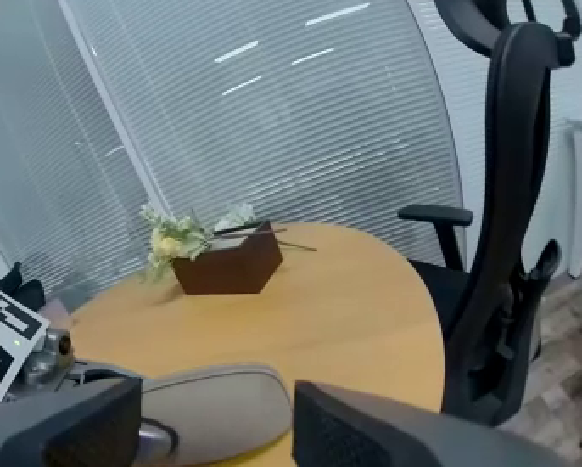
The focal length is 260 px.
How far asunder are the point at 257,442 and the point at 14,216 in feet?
4.93

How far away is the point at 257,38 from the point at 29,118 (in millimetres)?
1002

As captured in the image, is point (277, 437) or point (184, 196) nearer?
point (277, 437)

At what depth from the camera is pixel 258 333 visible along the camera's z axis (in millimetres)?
349

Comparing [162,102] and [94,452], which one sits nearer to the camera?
[94,452]

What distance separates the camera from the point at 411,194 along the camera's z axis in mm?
939

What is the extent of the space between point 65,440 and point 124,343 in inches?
18.84

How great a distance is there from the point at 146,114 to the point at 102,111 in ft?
0.64

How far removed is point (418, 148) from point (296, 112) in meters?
0.44

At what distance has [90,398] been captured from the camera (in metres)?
0.05

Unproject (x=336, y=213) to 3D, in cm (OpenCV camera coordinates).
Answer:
(16.4, -7.2, 94.2)

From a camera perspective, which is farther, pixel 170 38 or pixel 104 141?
pixel 104 141

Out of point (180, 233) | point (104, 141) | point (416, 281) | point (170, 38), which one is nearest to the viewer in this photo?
point (416, 281)

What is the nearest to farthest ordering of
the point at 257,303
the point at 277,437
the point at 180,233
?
the point at 277,437
the point at 257,303
the point at 180,233

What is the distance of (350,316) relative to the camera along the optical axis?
1.096ft

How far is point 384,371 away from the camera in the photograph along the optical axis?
24.1cm

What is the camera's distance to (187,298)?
1.686 feet

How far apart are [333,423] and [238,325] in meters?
0.33

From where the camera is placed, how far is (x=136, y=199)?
0.87 metres

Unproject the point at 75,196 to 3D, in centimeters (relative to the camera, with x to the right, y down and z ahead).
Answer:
(-89.2, -18.3, 83.0)

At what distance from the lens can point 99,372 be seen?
176 millimetres

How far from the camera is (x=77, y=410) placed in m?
0.04

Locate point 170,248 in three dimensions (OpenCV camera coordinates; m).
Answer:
(-0.240, 0.029, 0.475)
